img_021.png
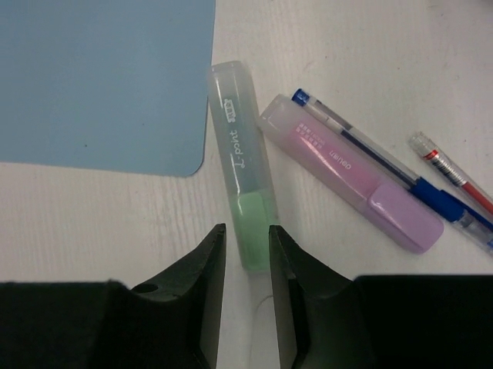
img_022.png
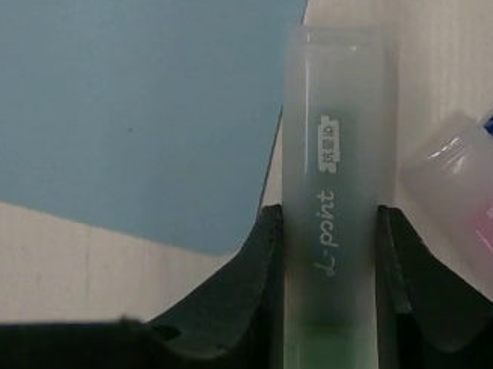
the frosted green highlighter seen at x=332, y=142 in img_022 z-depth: 13.9 centimetres
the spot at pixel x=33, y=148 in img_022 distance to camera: 16.8 centimetres
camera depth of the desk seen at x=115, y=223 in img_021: 18.5 centimetres
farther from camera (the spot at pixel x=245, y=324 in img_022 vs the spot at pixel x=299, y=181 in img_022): the spot at pixel x=299, y=181 in img_022
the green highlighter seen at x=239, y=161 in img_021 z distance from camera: 16.6 centimetres
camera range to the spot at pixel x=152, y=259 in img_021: 18.4 centimetres
